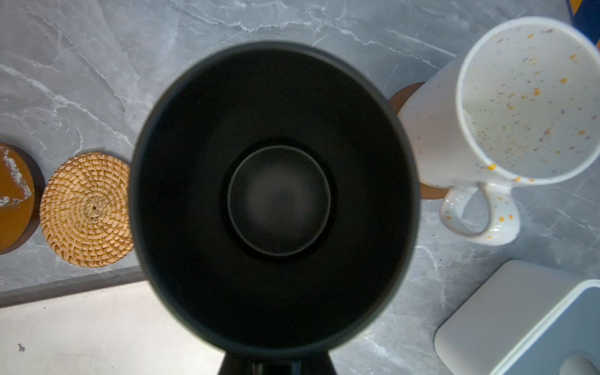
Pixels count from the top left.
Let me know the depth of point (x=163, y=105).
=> 6.0 cm from the camera.
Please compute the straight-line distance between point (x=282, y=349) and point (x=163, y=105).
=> The distance is about 7.1 cm.
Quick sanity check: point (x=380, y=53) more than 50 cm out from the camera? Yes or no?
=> no
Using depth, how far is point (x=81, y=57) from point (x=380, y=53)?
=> Around 31.8 cm.
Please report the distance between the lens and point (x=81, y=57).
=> 22.4 cm.
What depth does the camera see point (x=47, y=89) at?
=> It's 22.0 cm away.
